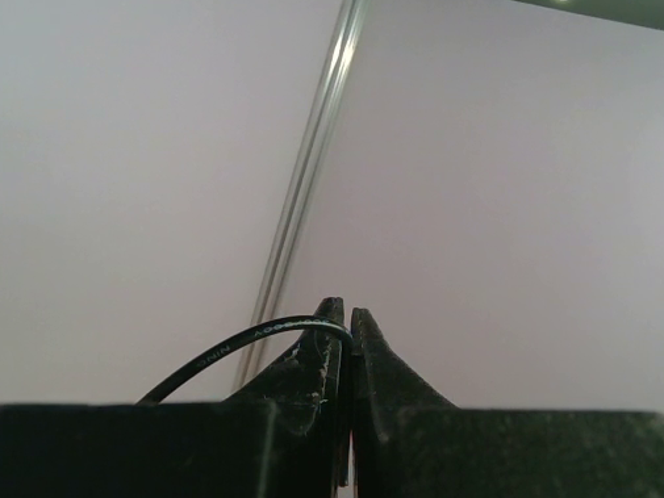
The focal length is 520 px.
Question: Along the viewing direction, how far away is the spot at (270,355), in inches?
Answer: 40.0 in or so.

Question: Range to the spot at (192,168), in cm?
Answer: That's 71.9 cm.

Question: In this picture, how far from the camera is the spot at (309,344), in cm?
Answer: Maybe 10.9 cm.

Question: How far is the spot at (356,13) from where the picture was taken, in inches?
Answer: 33.7 in.

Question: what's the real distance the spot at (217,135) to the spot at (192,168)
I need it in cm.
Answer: I'd say 6.0 cm.

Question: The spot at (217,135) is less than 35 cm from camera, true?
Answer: no

